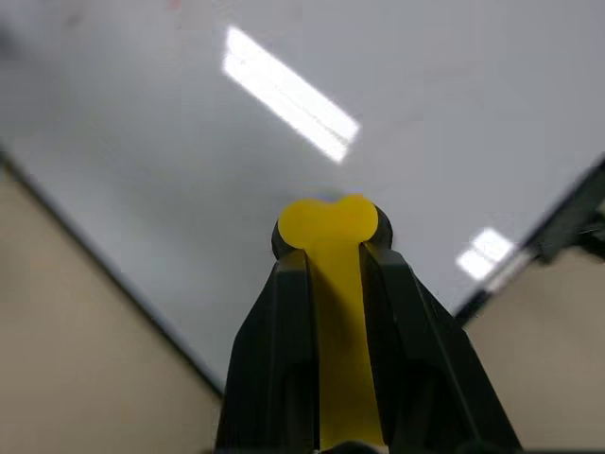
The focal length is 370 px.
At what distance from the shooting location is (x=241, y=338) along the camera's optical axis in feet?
0.222

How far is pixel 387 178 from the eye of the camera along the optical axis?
13.3 cm

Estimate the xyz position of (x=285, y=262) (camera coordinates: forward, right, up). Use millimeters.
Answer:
(88, -3, -8)

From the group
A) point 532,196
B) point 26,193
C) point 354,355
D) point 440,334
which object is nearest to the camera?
point 440,334

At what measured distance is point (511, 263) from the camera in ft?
0.411

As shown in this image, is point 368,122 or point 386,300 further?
point 368,122

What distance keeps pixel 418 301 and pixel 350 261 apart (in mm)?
31

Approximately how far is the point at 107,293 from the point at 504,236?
15.2cm

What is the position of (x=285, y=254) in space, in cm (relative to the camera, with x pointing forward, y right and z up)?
(9.5, -0.3, -0.7)

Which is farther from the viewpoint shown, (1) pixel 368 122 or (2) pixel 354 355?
(1) pixel 368 122

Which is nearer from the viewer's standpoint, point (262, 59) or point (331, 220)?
point (331, 220)

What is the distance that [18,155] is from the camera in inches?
6.38

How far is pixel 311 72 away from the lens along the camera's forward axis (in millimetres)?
140

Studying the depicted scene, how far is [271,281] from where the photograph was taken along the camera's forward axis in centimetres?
7.8

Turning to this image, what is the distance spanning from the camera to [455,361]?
6.2 cm

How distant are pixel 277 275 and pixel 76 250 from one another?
11.7 cm

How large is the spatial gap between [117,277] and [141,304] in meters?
0.015

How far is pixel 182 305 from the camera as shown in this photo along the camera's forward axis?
0.473 ft

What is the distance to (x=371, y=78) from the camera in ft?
0.445

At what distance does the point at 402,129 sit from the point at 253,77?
0.197 ft

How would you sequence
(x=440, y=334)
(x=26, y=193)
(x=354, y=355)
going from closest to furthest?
(x=440, y=334)
(x=354, y=355)
(x=26, y=193)

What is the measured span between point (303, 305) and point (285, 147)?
8.3 centimetres

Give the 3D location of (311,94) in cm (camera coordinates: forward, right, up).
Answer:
(14.0, 0.5, 5.0)
